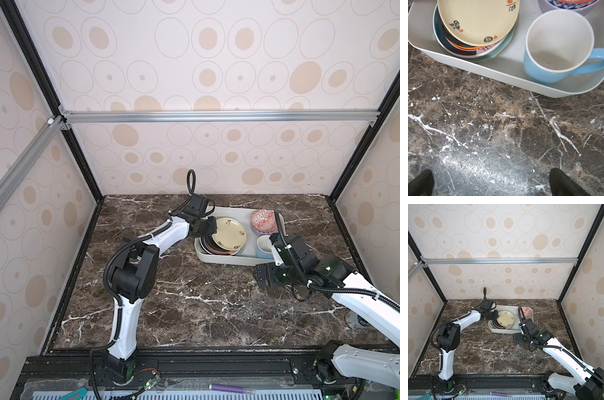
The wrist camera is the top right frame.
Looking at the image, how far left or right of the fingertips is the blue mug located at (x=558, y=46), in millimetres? Right: 112 millimetres.
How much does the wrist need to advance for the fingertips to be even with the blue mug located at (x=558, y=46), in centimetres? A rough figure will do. 16 centimetres.
